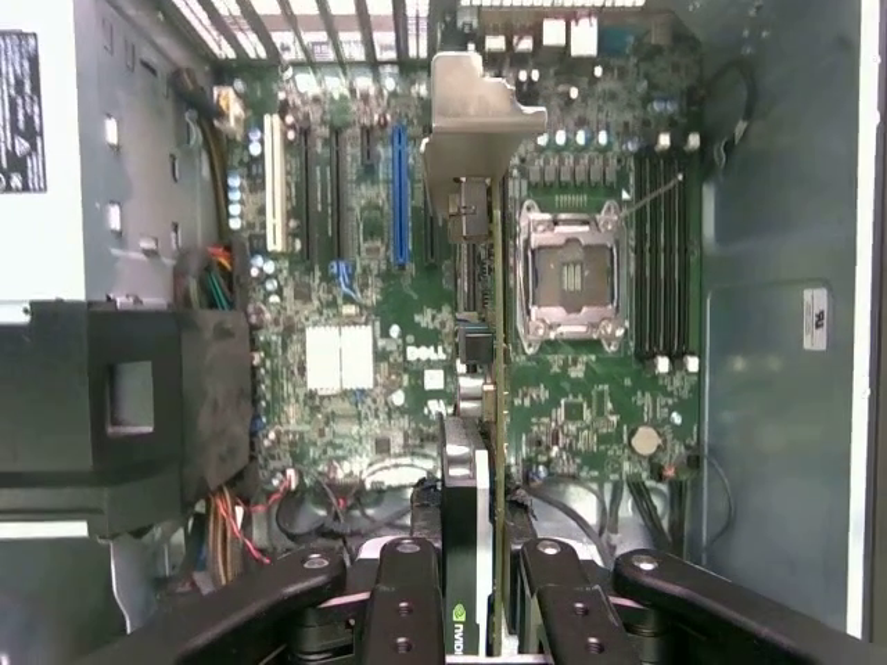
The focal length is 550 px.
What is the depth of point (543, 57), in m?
0.35
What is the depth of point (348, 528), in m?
0.36
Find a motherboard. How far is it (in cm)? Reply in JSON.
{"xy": [370, 312], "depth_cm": 36.8}
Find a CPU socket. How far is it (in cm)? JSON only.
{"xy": [571, 252], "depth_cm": 36.9}
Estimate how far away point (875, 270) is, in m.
0.23
